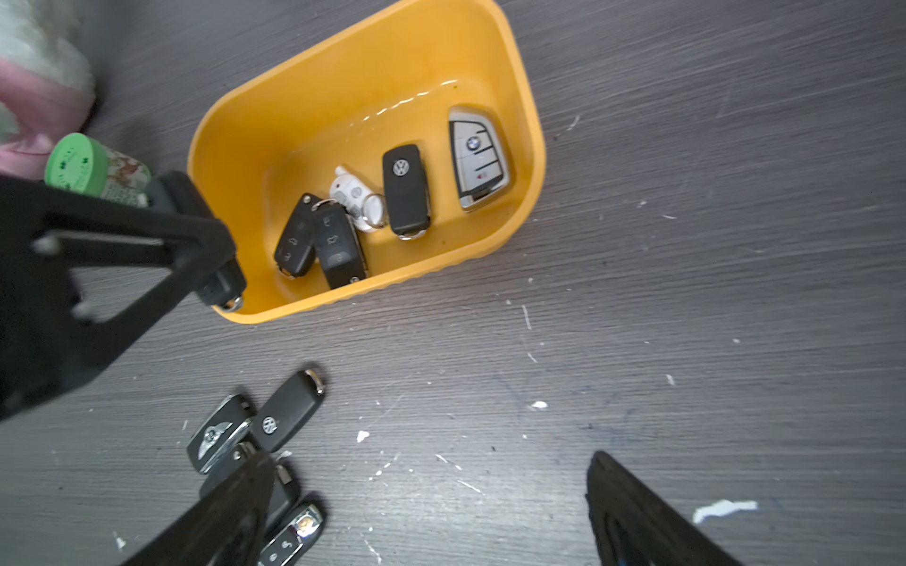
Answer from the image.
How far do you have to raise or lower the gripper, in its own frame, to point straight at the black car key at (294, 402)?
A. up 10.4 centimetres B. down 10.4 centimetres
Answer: B. down 10.4 centimetres
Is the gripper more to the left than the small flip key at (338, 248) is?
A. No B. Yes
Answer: A. No
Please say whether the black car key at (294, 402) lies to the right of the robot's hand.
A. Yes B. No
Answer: B. No
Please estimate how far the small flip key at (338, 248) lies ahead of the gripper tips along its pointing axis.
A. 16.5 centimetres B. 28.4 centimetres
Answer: A. 16.5 centimetres
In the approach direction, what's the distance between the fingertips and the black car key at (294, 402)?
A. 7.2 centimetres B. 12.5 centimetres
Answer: B. 12.5 centimetres
